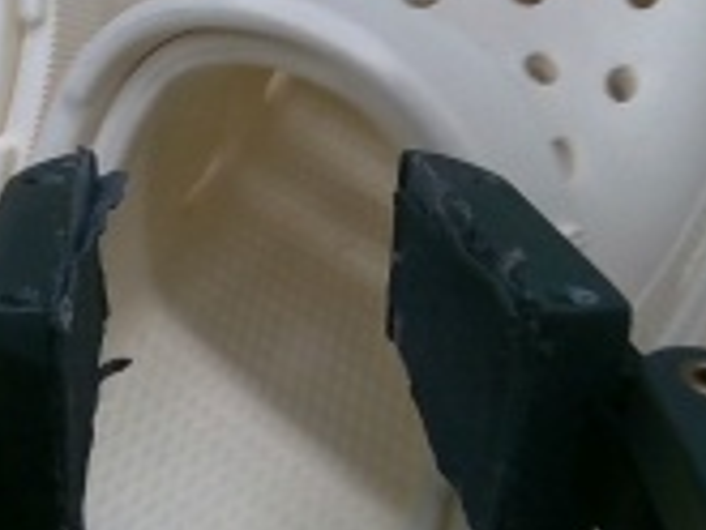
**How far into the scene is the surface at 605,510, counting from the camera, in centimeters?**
8.0

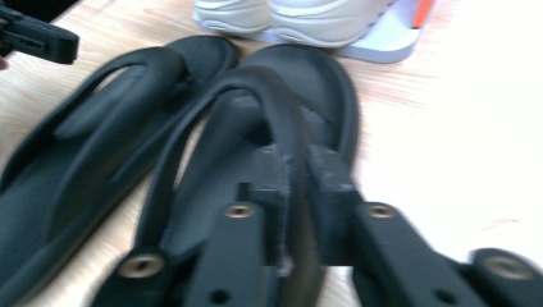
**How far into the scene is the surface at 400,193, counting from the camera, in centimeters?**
17.0

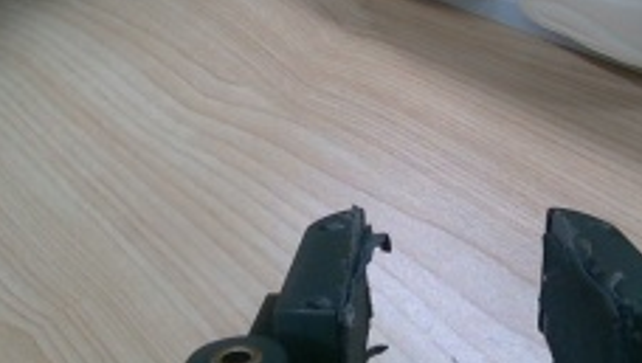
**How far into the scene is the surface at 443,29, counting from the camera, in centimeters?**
25.1

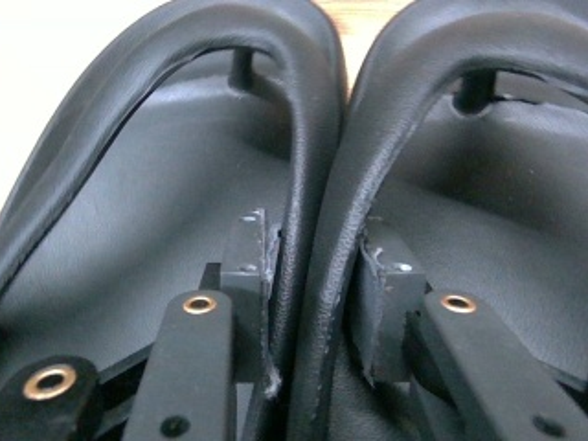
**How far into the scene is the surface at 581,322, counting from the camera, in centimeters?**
10.6

